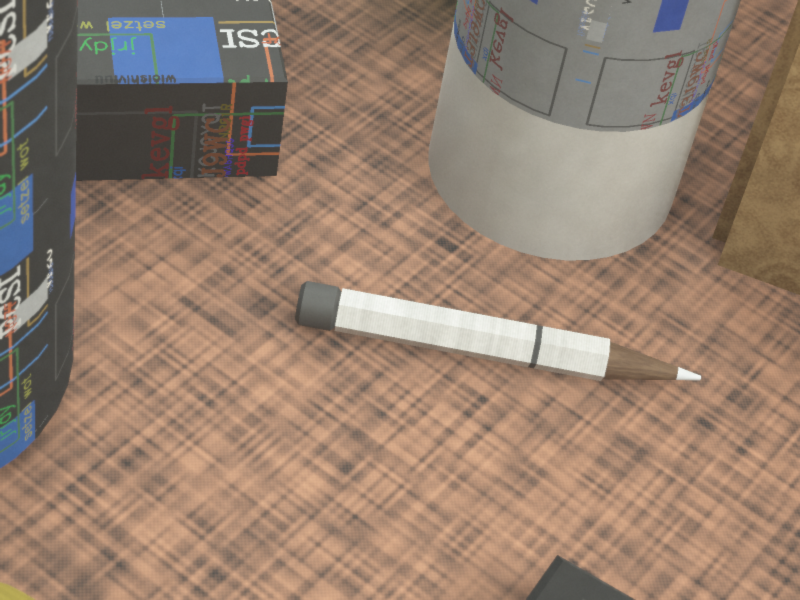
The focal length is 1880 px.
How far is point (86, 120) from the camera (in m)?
0.414
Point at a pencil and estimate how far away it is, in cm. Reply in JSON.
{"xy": [476, 335], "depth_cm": 40.1}
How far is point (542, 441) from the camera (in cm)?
39.4
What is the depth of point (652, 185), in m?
0.423
